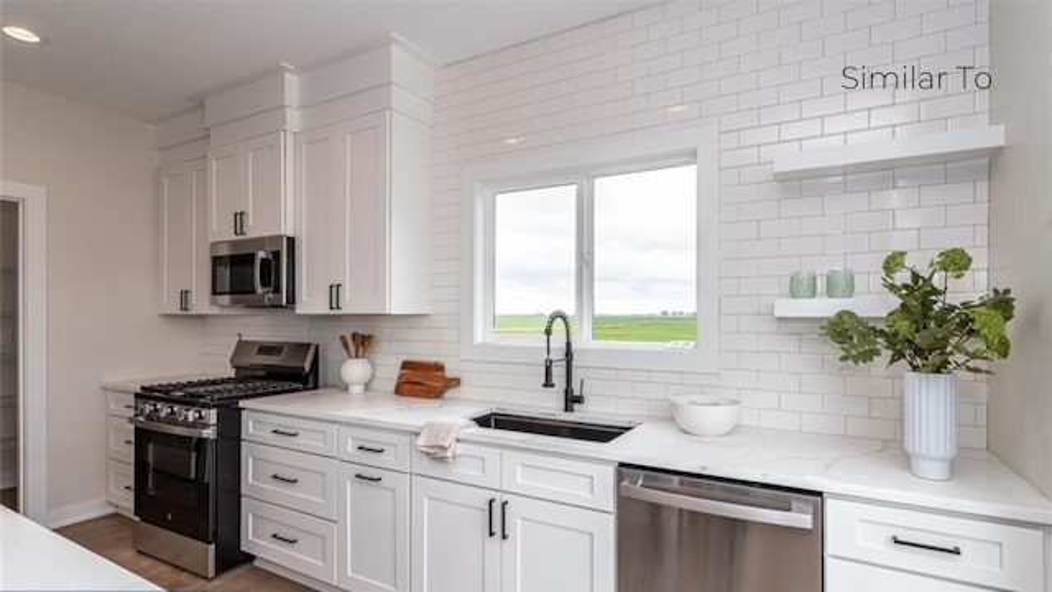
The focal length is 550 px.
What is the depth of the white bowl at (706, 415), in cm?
202.7
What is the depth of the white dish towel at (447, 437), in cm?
221.7
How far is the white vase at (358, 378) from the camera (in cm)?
318.4
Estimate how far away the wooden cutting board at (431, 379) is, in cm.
301.0
